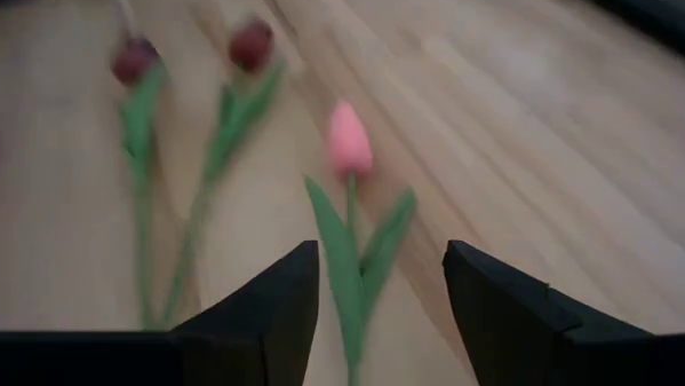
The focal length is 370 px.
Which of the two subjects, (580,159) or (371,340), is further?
(580,159)

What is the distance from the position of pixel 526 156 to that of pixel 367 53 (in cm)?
15.6

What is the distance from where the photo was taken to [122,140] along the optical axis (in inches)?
11.43

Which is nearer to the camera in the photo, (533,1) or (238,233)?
(238,233)

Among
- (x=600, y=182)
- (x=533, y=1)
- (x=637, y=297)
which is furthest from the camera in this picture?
(x=533, y=1)

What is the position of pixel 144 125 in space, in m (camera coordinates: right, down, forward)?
(-0.149, -0.051, 0.281)

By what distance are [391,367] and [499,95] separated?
205 mm

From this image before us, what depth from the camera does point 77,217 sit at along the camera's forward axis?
0.255 meters

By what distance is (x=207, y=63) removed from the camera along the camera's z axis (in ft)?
1.084

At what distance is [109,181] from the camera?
26.9 centimetres

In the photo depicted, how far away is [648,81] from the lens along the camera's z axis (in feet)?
0.871

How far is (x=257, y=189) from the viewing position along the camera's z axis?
25.1cm

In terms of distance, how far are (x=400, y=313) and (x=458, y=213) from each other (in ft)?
0.231

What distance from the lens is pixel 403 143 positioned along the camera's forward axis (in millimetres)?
259

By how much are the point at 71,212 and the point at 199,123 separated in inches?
4.19

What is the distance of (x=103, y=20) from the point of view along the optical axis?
38.8cm

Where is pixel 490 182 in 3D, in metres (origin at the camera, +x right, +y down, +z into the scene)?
(0.094, -0.007, 0.234)

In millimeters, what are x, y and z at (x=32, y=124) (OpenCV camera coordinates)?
(-257, -57, 311)

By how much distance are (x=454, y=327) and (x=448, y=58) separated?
212mm

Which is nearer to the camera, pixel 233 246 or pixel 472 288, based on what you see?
pixel 472 288

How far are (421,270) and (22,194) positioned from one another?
0.286 meters

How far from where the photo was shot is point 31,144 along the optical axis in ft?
0.977

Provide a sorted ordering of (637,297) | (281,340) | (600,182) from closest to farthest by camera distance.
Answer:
(281,340)
(637,297)
(600,182)
